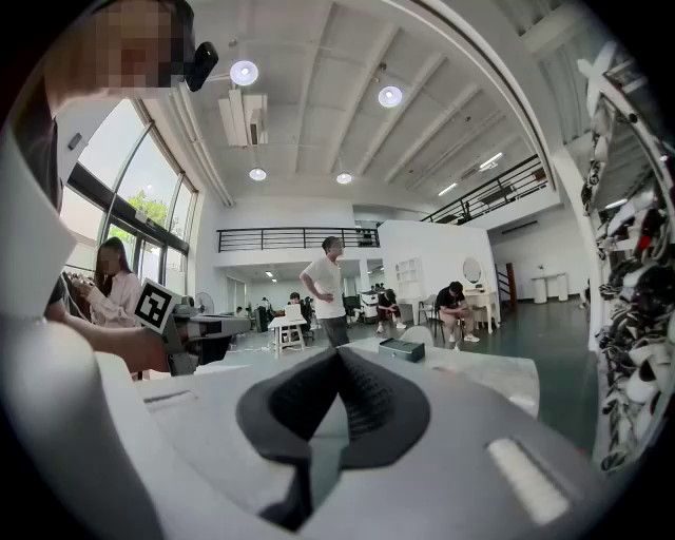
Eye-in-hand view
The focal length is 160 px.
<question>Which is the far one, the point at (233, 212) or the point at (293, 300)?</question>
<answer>the point at (233, 212)</answer>
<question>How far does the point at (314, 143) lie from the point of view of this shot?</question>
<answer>4.75 meters</answer>
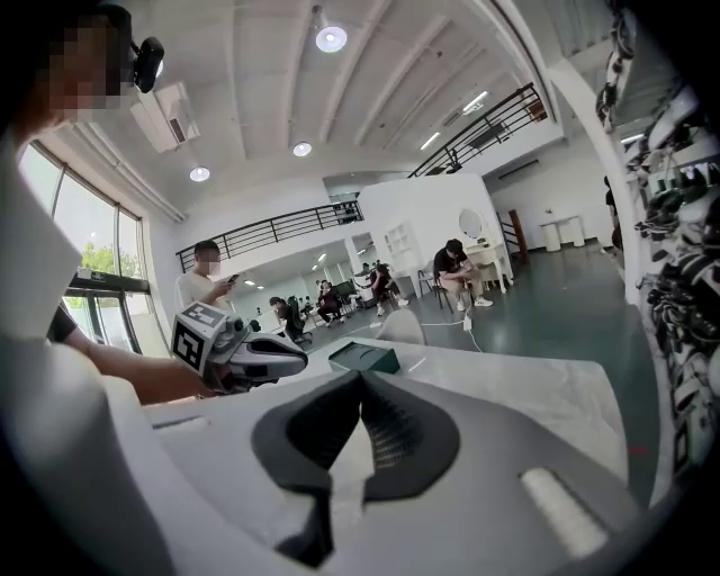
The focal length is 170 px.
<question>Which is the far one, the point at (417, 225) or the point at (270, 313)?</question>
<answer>the point at (417, 225)</answer>
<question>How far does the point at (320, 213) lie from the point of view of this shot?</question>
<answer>5.29 meters</answer>
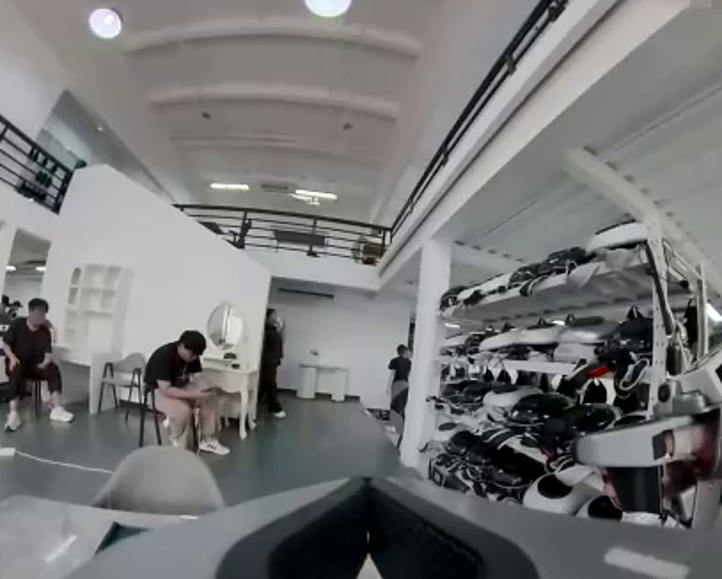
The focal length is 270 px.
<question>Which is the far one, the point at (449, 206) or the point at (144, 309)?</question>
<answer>the point at (144, 309)</answer>
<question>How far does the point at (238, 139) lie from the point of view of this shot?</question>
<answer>6.38 meters</answer>
